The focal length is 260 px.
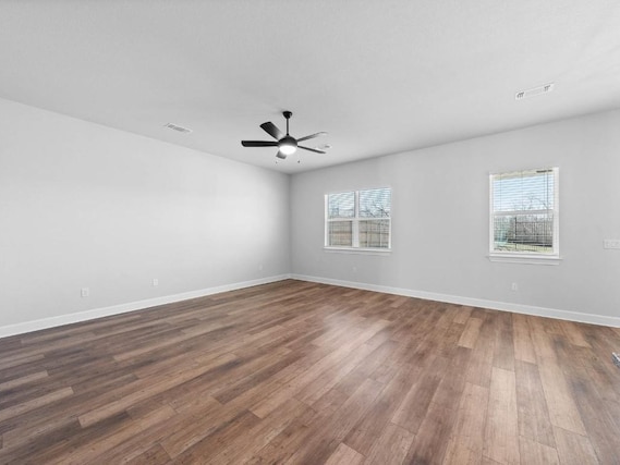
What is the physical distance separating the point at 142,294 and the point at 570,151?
288 inches

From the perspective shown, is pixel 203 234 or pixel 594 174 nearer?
pixel 594 174

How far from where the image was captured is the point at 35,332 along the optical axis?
144 inches

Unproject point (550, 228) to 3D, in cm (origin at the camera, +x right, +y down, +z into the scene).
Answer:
(380, -7, 385)

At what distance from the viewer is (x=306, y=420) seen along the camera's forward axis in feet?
6.05

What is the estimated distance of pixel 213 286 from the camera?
5740 millimetres

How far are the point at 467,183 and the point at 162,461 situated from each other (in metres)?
5.27

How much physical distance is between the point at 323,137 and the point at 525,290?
13.8 feet

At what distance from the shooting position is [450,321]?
3705mm

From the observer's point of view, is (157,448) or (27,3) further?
(27,3)

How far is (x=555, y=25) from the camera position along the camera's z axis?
2.00 meters

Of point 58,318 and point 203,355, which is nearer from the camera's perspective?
point 203,355

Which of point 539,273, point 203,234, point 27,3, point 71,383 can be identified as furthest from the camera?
point 203,234

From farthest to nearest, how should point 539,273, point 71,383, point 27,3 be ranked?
point 539,273, point 71,383, point 27,3

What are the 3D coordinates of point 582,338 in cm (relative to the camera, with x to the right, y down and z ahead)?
(338, 131, 301)

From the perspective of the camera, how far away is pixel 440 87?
2.92 m

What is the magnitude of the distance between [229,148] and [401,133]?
10.9ft

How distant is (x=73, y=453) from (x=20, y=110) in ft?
14.2

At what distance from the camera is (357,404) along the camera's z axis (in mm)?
1992

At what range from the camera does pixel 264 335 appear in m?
3.35

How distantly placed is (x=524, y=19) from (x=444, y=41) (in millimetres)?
578

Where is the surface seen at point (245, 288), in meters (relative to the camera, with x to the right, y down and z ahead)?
(-1.51, 1.33, 6.26)

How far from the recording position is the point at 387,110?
3520 mm
